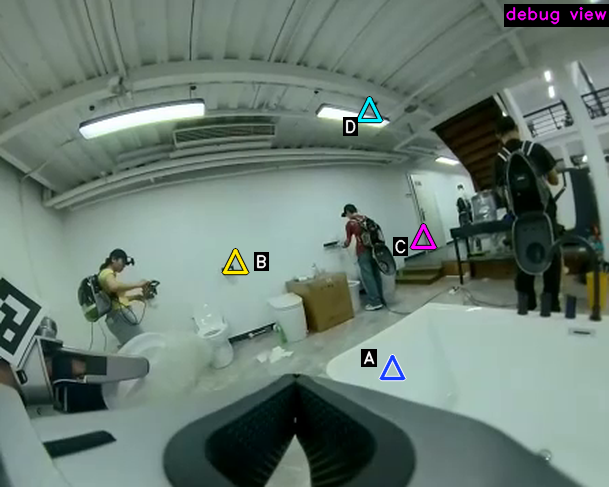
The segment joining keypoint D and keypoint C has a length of 3.20 m.
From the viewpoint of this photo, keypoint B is 2.84 m away.
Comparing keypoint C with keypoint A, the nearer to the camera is keypoint A.
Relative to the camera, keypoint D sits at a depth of 2.80 m.
